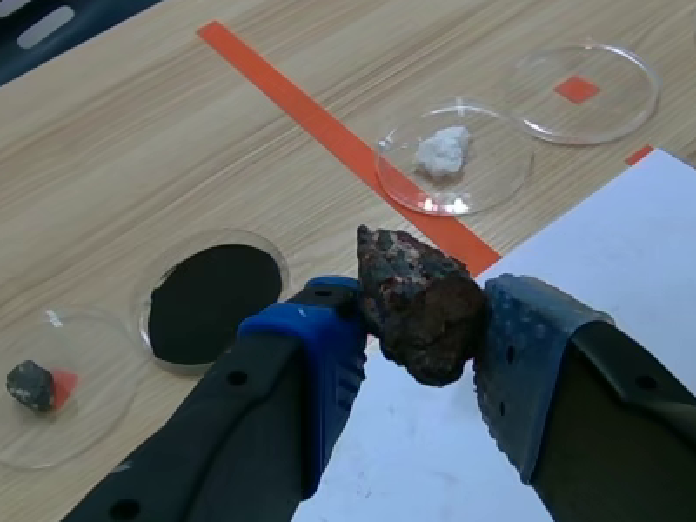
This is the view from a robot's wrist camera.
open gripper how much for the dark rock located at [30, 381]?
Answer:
Roughly 2.5 cm
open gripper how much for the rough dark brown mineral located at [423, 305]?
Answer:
Roughly 2.8 cm
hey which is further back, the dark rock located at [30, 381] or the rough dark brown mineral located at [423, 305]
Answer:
The dark rock
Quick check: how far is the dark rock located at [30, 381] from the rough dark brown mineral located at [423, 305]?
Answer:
Roughly 27.4 cm
